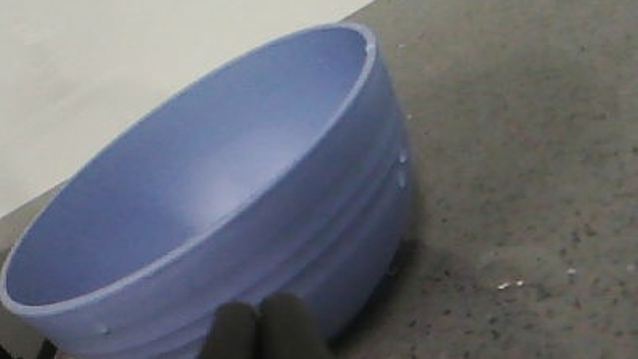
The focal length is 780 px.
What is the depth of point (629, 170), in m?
0.244
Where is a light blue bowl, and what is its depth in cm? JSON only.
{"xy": [225, 185], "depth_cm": 33.1}
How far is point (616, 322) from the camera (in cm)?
19.8
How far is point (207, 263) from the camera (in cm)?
19.6
